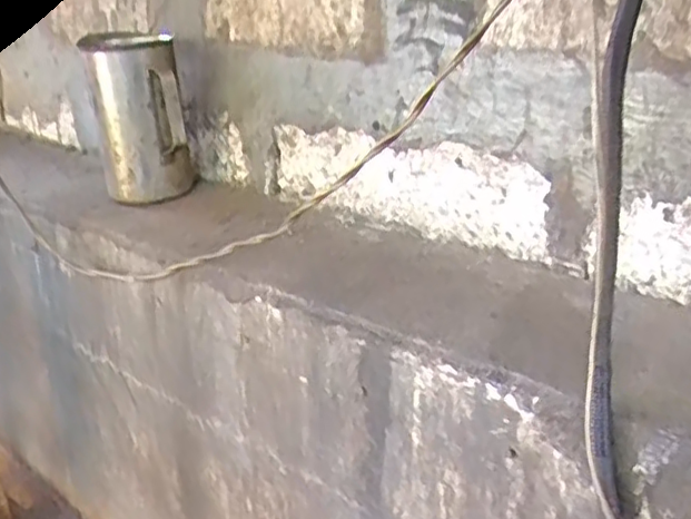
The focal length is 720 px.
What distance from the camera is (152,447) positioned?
0.947m

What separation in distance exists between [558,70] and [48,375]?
902mm

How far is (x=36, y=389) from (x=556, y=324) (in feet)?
3.051

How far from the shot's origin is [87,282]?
94.2 centimetres

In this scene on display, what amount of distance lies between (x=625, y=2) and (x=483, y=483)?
1.196 ft

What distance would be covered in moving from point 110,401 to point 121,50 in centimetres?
47.5

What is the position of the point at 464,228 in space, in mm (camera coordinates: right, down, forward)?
(126, -32, 755)

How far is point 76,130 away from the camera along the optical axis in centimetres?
127.2

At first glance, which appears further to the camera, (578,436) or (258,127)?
(258,127)

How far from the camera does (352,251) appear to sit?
756 millimetres

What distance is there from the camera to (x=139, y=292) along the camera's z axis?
0.859 metres

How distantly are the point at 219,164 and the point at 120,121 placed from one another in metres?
0.147

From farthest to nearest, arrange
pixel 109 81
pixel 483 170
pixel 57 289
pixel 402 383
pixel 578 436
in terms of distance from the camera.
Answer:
pixel 57 289 → pixel 109 81 → pixel 483 170 → pixel 402 383 → pixel 578 436

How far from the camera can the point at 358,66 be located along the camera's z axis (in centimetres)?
79.2

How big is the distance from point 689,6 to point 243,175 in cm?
59.4

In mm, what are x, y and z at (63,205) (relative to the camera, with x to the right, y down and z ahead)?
(-399, -76, 1013)

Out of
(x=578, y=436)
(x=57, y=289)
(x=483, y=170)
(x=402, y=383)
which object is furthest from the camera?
(x=57, y=289)

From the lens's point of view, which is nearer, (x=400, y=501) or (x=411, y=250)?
(x=400, y=501)

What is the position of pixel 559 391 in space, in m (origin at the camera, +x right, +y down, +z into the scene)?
(0.150, 0.093, 0.503)

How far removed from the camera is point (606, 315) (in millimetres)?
467

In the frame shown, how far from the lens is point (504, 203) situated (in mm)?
713

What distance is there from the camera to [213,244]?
2.636ft

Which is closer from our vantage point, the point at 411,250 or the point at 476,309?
the point at 476,309
